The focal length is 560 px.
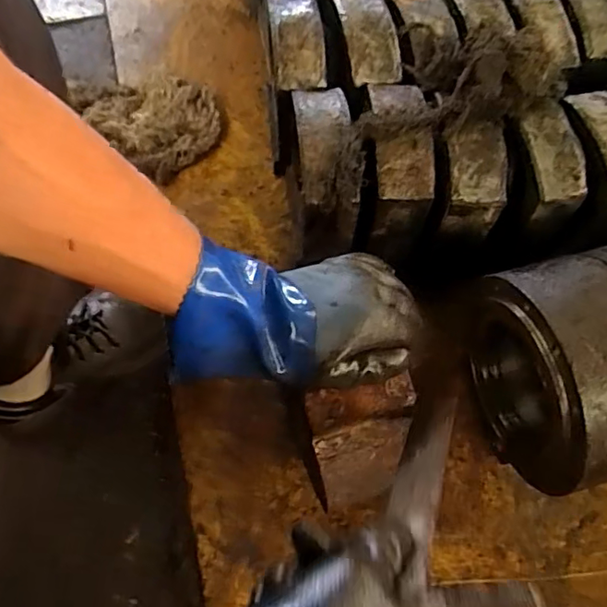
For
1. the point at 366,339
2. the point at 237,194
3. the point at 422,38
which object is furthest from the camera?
the point at 237,194

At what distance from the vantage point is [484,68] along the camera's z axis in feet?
1.875

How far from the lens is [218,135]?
0.806m

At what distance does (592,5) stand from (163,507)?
765 millimetres

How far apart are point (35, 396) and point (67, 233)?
350 mm

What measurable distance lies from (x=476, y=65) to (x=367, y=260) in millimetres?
271

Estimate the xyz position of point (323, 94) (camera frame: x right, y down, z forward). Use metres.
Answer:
(0.023, -0.238, 0.641)

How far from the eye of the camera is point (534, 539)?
0.597 metres

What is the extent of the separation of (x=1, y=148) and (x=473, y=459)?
55.7 cm

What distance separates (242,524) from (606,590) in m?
0.390

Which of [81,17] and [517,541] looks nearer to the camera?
[517,541]

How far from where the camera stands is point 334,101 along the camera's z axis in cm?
63.3

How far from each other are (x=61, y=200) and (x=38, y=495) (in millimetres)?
471

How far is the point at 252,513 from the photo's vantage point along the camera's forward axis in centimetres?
61.3

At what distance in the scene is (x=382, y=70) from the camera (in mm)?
644

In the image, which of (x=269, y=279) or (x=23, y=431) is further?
(x=23, y=431)

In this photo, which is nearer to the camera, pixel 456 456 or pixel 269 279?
pixel 269 279

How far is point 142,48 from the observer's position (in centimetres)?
87.8

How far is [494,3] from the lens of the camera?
2.214 ft

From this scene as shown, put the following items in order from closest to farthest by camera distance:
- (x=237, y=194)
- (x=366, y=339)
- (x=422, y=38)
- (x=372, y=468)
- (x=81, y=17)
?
(x=366, y=339), (x=372, y=468), (x=422, y=38), (x=237, y=194), (x=81, y=17)

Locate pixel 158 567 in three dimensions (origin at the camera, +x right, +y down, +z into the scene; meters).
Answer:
(-0.156, 0.285, 0.598)

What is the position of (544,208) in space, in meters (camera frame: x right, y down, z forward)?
(0.256, -0.101, 0.590)

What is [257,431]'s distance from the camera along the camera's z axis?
0.649 meters
